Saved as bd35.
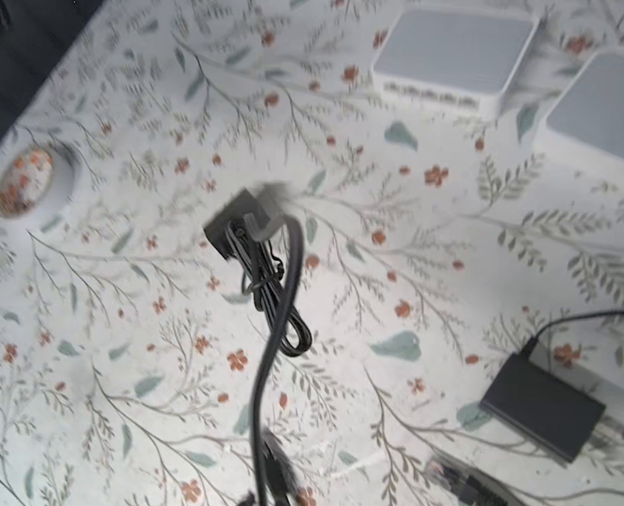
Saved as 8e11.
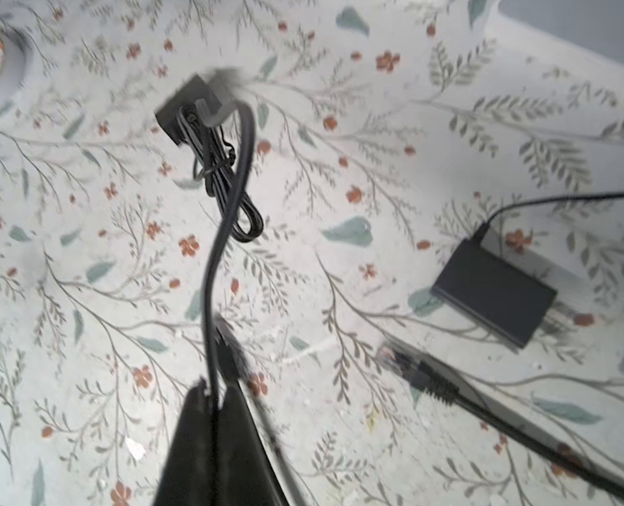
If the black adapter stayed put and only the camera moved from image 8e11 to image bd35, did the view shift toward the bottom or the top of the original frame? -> The top
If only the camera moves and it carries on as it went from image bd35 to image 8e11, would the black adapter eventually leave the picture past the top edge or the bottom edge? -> The top edge
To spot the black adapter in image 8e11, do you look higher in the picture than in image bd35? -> Yes
